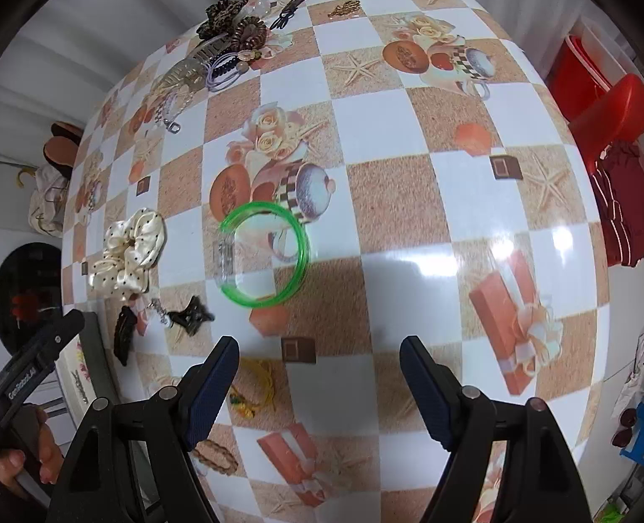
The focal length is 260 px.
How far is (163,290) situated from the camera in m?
0.216

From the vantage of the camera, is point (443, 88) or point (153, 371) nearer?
point (443, 88)

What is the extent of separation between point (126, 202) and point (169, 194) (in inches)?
3.48

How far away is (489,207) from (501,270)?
4.4 centimetres

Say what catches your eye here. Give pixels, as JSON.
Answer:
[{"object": "braided brown bracelet", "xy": [216, 453]}, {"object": "red chair", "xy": [610, 109]}, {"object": "yellow thread ornament", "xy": [258, 385]}, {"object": "green bangle", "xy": [265, 255]}]

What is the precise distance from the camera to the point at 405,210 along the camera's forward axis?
167 mm

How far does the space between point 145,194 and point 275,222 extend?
0.175m

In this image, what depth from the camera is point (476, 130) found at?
15.5cm

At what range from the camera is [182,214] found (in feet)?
0.707

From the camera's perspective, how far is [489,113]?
151 mm

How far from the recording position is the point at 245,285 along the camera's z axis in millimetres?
192

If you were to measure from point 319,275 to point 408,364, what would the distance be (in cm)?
9.9

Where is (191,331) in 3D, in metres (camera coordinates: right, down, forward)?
(-0.113, 0.060, 0.198)

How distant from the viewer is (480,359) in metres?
0.145

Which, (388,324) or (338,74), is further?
(338,74)

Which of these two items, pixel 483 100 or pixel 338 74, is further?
pixel 338 74

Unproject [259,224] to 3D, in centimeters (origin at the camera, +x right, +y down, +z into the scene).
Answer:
(-4.8, -2.8, 19.3)

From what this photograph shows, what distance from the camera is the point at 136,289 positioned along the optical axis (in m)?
0.208
